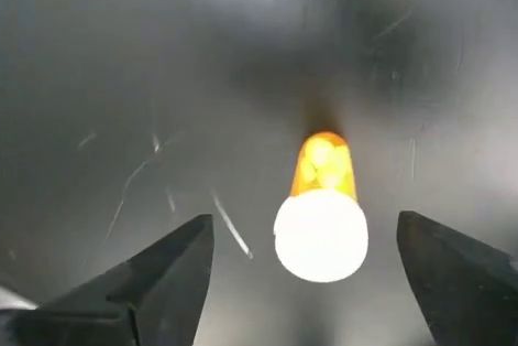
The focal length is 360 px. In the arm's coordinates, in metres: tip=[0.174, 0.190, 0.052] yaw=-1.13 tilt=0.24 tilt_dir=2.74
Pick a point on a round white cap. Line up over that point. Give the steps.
Round white cap: at (301, 244)
Going straight down, the gripper lands at: (324, 165)
Offset right in the image ≈ -0.003 m
Offset up in the image ≈ -0.007 m
Image right, in the arm's axes = (cos(yaw), sin(yaw)) = (cos(-1.13), sin(-1.13)) = (0.427, -0.904)
Image up, in the arm's axes = (-sin(yaw), cos(yaw)) = (0.904, 0.427)
Move = offset right · image right + offset up · image up = -0.003 · (0.427, -0.904) + (-0.007) · (0.904, 0.427) = (-0.008, 0.000) m
Target = tip + move = (0.174, 0.190) + (-0.008, 0.000) = (0.166, 0.190) m
Length of the move = √((-0.008)² + 0.000²) = 0.008 m
Lined up before moving (within 0.02 m)? 0.008 < 0.02, so yes
